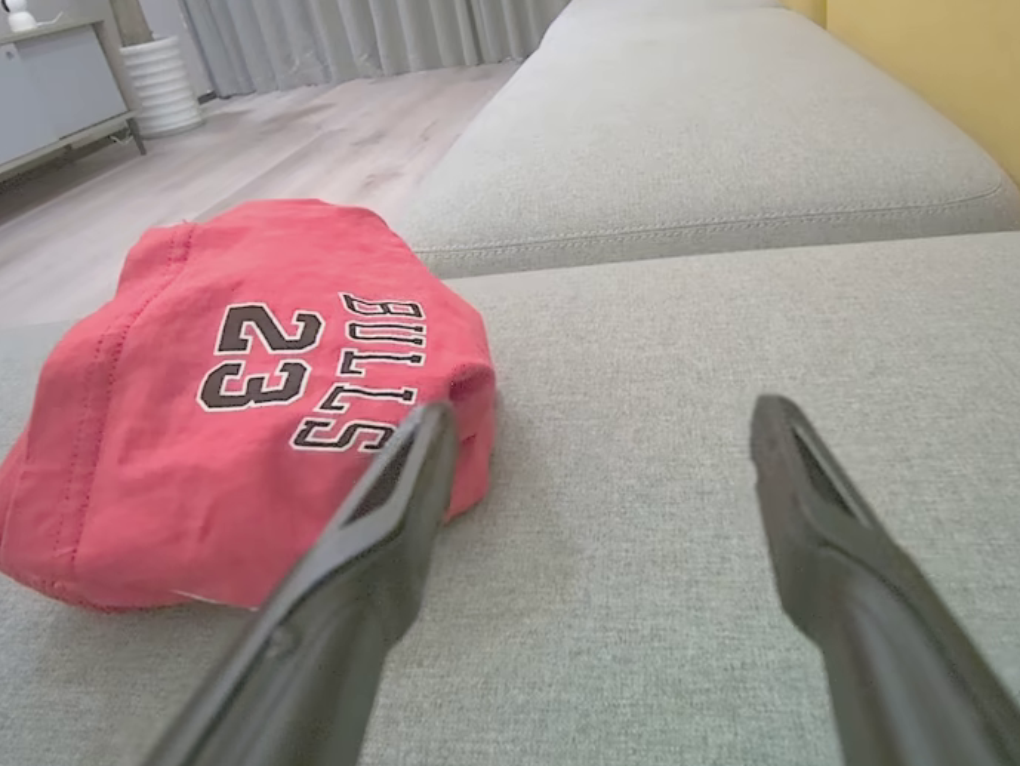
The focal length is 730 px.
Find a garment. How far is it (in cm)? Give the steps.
Pixel: (279, 332)
Endpoints: (34, 406), (493, 400)
Size in pixels = √((493 − 34)² + (406 − 400)²) = 459 px
Real size ≈ 12.6 cm
Depth = focal length × real size ÷ size in pixels = 730 × 12.6 ÷ 459 = 20.0 cm
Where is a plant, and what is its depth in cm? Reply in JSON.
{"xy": [128, 14], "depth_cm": 294.6}
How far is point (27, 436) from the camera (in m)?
0.20
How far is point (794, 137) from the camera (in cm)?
63.2
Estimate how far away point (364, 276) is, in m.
0.24
